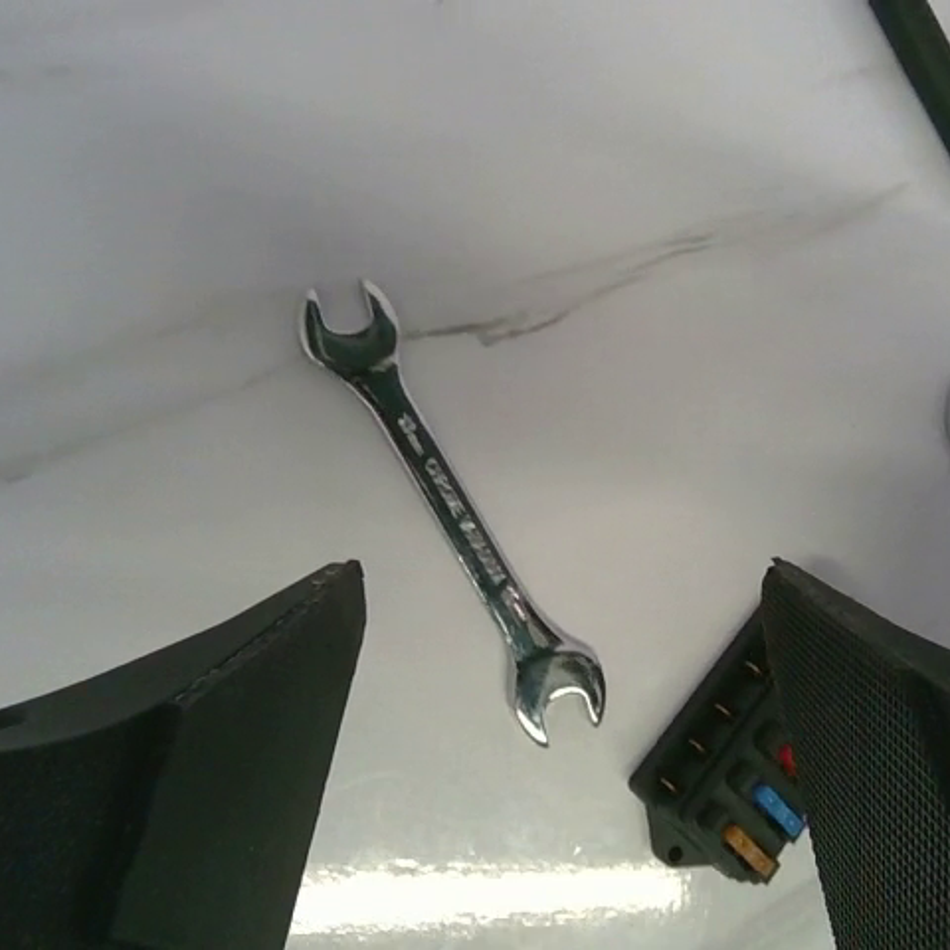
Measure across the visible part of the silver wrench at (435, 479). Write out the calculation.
Actual span: about 12.7 cm
Endpoints: (352, 335), (560, 695)
Apparent span = sqrt((560 - 352)^2 + (695 - 335)^2) = 416 px
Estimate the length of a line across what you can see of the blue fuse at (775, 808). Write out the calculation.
Actual span: about 2.1 cm
Endpoints: (754, 787), (800, 833)
Apparent span = sqrt((800 - 754)^2 + (833 - 787)^2) = 65 px
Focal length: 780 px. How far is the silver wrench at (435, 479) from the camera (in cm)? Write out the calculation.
Depth = focal length * actual span / apparent span = 780 * 12.7 / 416 = 23.8 cm
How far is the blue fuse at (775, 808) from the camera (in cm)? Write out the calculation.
Depth = focal length * actual span / apparent span = 780 * 2.1 / 65 = 25.2 cm
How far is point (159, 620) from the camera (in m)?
0.207
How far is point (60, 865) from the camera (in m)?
0.064
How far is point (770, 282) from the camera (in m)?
0.287
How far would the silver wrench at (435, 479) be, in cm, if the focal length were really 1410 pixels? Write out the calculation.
Depth = focal length * actual span / apparent span = 1410 * 12.7 / 416 = 43.0 cm
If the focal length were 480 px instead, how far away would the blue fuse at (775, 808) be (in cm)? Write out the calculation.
Depth = focal length * actual span / apparent span = 480 * 2.1 / 65 = 15.5 cm
